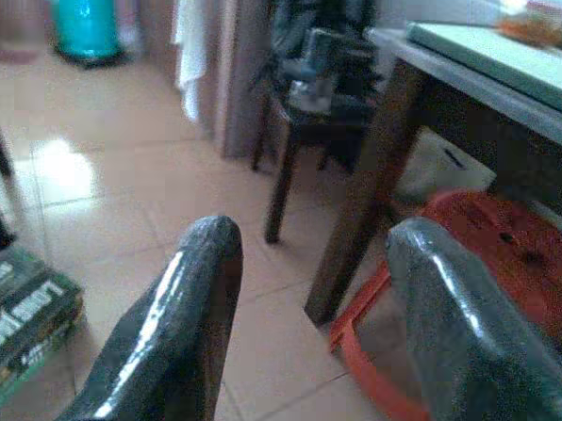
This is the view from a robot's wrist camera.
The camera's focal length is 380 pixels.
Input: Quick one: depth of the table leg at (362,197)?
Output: The table leg at (362,197) sits about 69.9cm away.
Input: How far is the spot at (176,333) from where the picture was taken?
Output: I'd estimate 6.0cm.
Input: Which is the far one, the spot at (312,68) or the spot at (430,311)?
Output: That's the spot at (312,68).
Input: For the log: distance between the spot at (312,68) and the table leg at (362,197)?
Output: It comes to 37.4cm.
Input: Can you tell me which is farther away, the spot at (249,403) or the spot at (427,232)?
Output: The farther one is the spot at (249,403).
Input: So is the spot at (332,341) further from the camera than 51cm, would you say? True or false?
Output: True.
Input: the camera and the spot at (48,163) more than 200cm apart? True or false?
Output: False.
